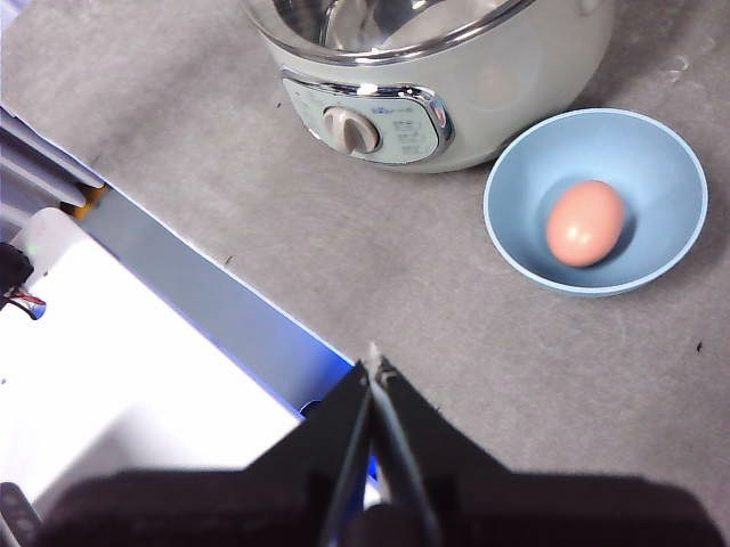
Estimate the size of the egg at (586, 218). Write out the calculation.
True size ~ 5.6 cm
Endpoints: (564, 264), (605, 182)
Size in pixels = sqrt((605 - 564)**2 + (264 - 182)**2) = 92 px
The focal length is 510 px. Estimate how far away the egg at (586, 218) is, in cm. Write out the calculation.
Depth = focal length * true size / size in pixels = 510 * 5.6 / 92 = 31.0 cm
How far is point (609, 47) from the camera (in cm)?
39.7
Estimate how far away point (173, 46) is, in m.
0.57
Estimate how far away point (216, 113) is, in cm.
50.7
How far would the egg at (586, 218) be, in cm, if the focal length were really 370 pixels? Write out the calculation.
Depth = focal length * true size / size in pixels = 370 * 5.6 / 92 = 22.5 cm
